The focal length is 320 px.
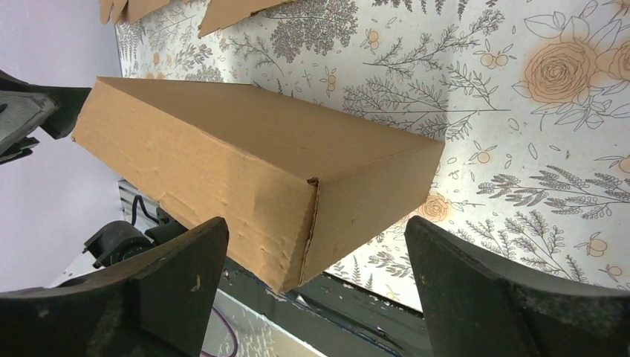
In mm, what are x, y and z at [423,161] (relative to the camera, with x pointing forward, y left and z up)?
(249, -81, 16)

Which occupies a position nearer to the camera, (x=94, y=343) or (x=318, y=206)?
(x=94, y=343)

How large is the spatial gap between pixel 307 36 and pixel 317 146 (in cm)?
20.7

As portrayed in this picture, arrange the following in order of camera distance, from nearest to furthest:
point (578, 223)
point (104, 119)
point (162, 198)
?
point (162, 198), point (578, 223), point (104, 119)

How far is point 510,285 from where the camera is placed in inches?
2.69

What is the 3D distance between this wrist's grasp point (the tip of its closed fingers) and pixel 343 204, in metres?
0.024

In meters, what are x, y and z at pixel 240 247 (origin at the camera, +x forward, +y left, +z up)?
(0.171, 0.041, -0.035)

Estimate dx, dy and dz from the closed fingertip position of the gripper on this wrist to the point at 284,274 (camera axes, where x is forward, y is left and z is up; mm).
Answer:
(6, 16, -26)

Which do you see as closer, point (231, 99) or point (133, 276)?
point (133, 276)

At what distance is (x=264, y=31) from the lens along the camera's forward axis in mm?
387

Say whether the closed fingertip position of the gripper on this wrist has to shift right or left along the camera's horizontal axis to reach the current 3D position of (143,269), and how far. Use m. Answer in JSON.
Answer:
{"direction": "left", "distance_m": 0.045}

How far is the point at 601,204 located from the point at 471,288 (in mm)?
211

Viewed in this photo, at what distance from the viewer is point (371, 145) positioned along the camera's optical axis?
220mm

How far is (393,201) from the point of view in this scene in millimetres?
226

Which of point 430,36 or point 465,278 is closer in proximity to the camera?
point 465,278

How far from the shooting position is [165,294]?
8.8 cm

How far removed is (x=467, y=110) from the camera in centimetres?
26.5

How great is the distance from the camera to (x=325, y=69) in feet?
1.128

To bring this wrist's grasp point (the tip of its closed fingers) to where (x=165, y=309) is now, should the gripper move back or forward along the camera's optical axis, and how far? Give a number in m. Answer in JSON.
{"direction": "back", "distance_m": 0.061}

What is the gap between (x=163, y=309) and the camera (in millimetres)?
88

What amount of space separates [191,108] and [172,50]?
14.19 inches

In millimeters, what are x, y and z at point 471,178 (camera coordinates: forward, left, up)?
(274, -131, 3)

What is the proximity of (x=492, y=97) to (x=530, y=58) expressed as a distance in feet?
0.117

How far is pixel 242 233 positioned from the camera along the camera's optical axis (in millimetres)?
169

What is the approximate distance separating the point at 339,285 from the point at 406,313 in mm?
86

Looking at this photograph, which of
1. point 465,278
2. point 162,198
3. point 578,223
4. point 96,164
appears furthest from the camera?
point 96,164

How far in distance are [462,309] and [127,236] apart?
535 mm
